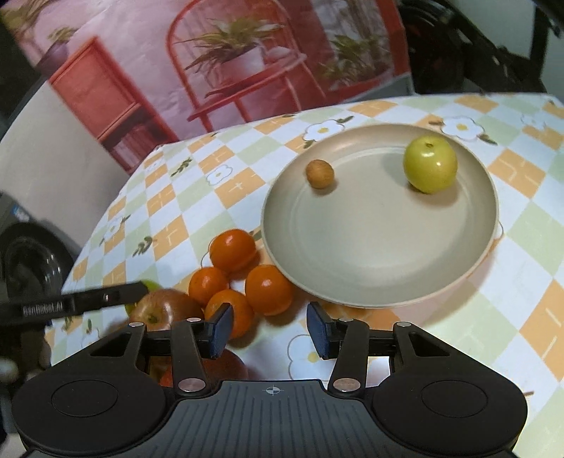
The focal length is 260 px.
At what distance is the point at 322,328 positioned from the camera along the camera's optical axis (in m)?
0.10

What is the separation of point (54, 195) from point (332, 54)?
4.445 ft

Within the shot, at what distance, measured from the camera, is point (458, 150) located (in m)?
0.18

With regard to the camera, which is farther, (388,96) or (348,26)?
(388,96)

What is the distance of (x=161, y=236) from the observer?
13.10 inches

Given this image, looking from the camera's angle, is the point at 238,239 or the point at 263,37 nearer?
the point at 238,239

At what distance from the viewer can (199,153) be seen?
44.0cm

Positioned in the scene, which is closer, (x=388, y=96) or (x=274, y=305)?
(x=274, y=305)

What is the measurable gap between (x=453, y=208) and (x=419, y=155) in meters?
0.05

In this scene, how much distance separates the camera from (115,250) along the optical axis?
0.37m

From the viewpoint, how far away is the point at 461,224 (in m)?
0.16

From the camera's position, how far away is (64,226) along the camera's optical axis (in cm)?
104.0

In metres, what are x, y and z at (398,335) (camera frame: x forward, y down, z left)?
(0.079, 0.030, -0.044)

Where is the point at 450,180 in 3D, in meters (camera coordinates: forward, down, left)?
(0.165, -0.051, -0.140)

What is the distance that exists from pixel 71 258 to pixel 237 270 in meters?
1.25

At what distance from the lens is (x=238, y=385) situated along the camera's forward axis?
5.8cm

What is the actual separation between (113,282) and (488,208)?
1.419ft

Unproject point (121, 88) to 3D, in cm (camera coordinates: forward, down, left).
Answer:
(59.3, -47.9, 45.1)

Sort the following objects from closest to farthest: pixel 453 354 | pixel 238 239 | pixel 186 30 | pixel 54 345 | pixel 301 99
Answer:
1. pixel 453 354
2. pixel 238 239
3. pixel 54 345
4. pixel 186 30
5. pixel 301 99

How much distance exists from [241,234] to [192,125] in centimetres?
71.0

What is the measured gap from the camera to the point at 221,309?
0.12m

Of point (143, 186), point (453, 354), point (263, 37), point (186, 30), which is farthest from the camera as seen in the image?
point (263, 37)

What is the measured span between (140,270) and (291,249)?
0.696 feet
